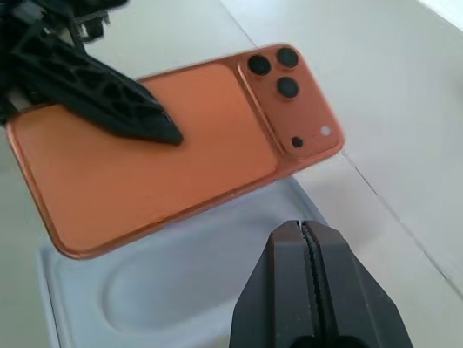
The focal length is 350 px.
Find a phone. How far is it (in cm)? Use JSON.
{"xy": [153, 166], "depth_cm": 16.1}
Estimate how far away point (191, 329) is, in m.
0.200
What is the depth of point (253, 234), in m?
0.249
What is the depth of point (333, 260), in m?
0.072
